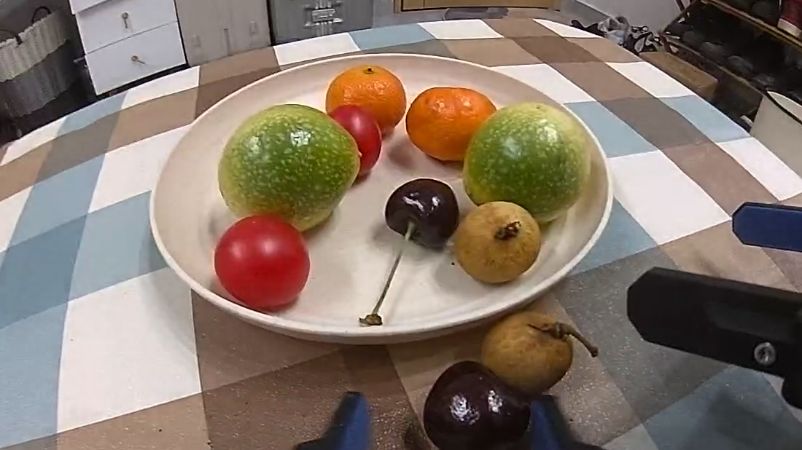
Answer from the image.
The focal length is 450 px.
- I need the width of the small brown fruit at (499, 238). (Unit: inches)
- Roughly 1.1 in.
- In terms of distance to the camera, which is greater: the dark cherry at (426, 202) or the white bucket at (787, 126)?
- The white bucket.
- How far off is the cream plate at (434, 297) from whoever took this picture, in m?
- Roughly 0.157 m.
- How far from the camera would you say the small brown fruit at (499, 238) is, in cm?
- Roughly 14.3 cm.
